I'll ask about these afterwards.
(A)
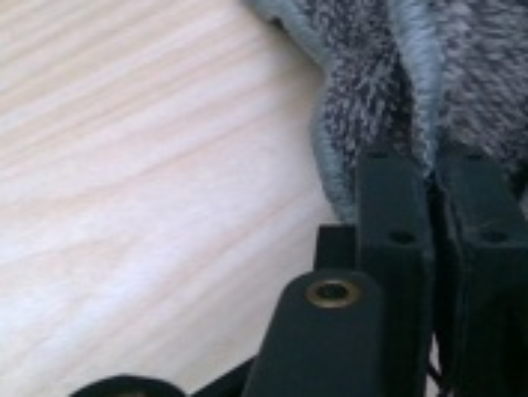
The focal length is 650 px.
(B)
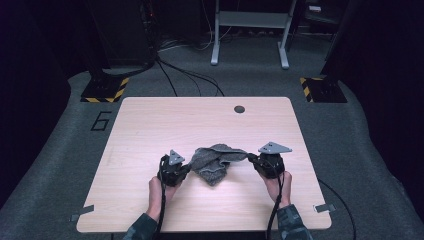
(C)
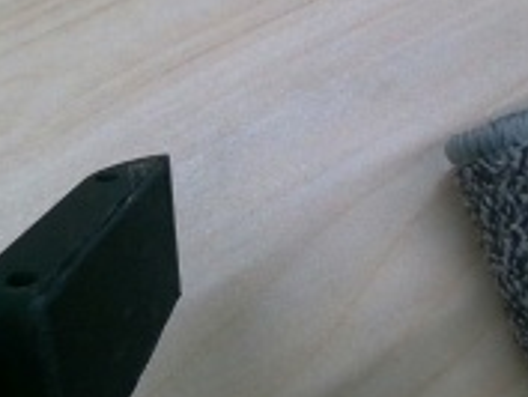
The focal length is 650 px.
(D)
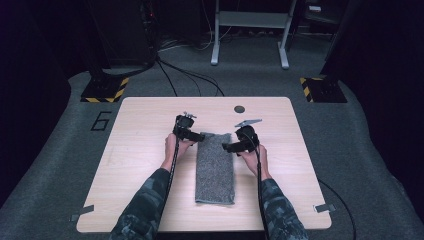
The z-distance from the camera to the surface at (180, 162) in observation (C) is 13 centimetres.
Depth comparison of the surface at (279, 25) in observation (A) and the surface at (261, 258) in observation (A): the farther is the surface at (279, 25) in observation (A).
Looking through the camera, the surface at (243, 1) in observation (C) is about 14 centimetres away.
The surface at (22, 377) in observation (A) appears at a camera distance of 14 centimetres.
